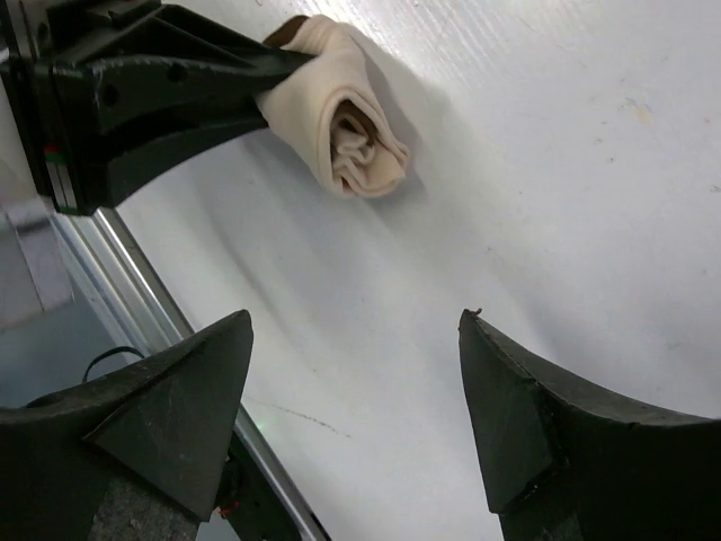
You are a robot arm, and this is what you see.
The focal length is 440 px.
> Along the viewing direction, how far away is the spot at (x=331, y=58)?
I'd estimate 20.3 centimetres.
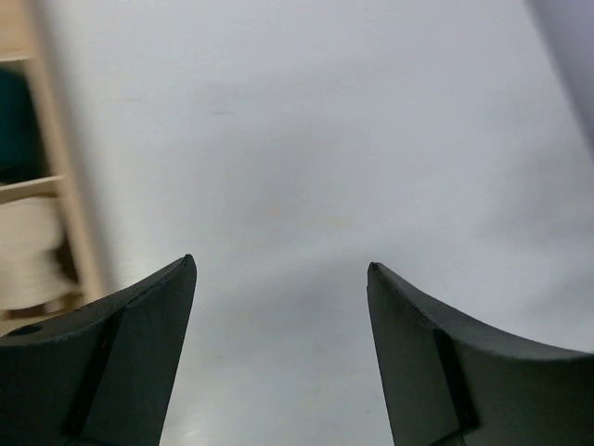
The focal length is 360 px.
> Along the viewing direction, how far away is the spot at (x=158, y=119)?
I'd estimate 36.7 centimetres.
